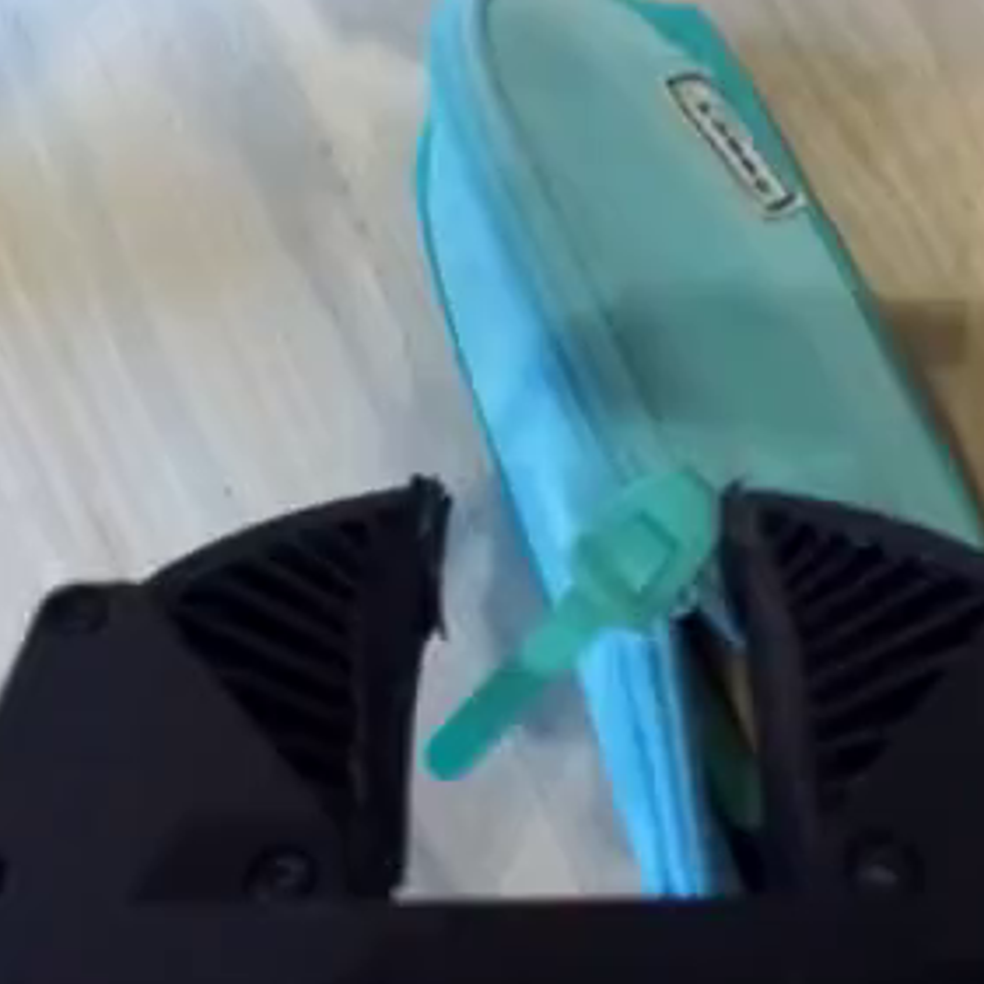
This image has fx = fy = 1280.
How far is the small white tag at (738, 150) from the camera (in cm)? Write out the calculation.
Physical size ~ 3.3 cm
Endpoints: (679, 76), (785, 210)
Apparent size = sqrt((785 - 679)**2 + (210 - 76)**2) = 171 px
Distance = focal length * physical size / apparent size = 1280 * 3.3 / 171 = 24.7 cm
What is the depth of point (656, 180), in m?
0.234
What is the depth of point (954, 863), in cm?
11.3
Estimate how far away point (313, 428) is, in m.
0.327
